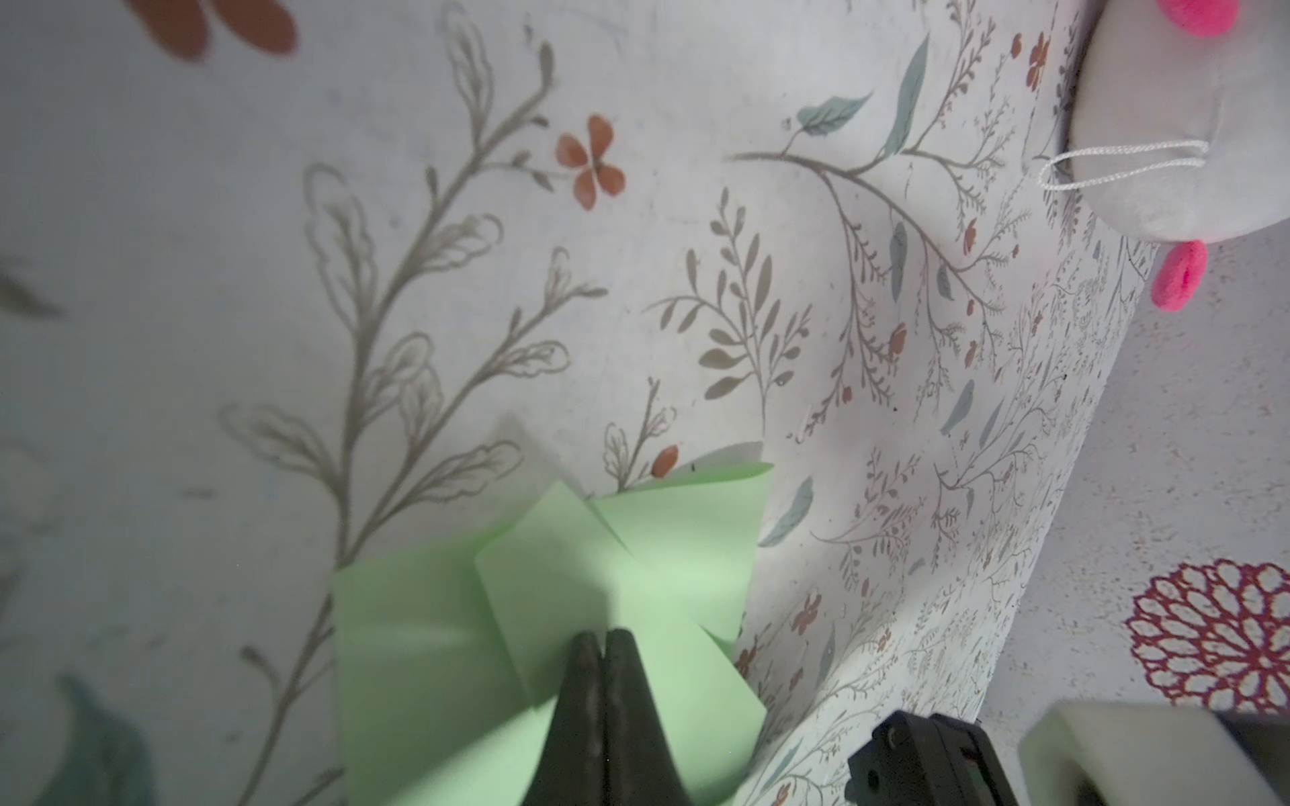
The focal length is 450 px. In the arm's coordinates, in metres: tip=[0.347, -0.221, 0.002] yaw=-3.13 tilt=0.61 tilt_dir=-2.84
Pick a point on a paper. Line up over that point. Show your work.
Paper: pixel (566, 583)
Going straight down, the gripper lands at: (590, 643)
Error right in the image ≈ -0.007 m
Error up in the image ≈ 0.018 m
Image right, in the arm's axes = (cos(yaw), sin(yaw)) = (cos(-3.13), sin(-3.13)) = (-1.000, -0.012)
Image up, in the arm's axes = (-sin(yaw), cos(yaw)) = (0.012, -1.000)
Move = error right × image right + error up × image up = -0.007 × (-1.000, -0.012) + 0.018 × (0.012, -1.000) = (0.007, -0.018) m
Goal = tip + move = (0.347, -0.221) + (0.007, -0.018) = (0.354, -0.239) m
Length of the move = √(0.007² + (-0.018)²) = 0.019 m
Lined up already (within 0.02 m)? 0.019 < 0.02, so yes
